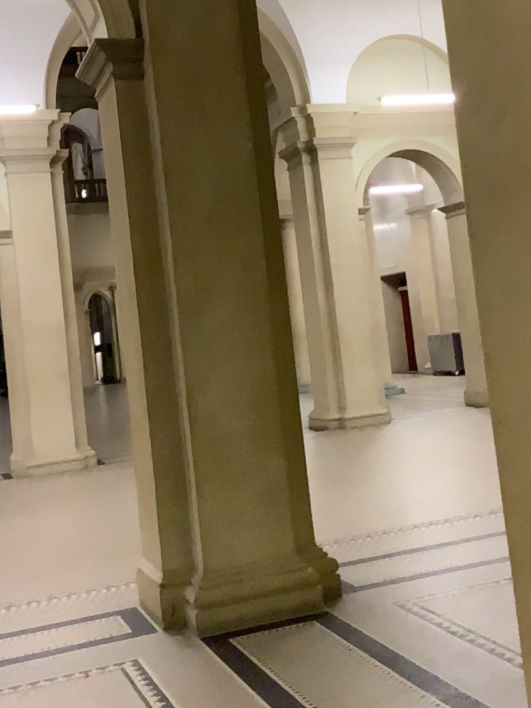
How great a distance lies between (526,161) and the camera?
6.42 feet

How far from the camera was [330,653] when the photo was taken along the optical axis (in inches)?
187

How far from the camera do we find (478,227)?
6.92ft

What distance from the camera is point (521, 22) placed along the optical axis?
1911 mm

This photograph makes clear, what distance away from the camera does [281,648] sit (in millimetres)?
4914

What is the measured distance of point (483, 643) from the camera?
4653 millimetres
